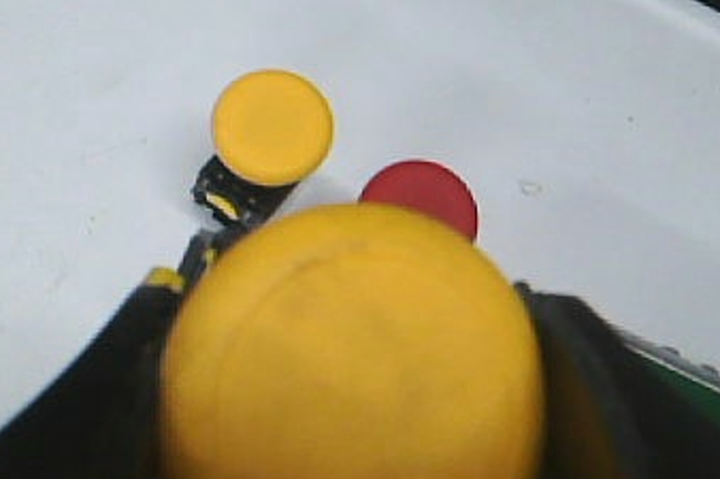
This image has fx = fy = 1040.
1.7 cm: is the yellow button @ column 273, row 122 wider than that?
Yes
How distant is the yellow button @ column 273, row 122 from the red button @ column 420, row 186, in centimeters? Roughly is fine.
5 cm
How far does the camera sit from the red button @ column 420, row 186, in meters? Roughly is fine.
0.32 m
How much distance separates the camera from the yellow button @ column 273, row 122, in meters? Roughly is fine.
0.32 m
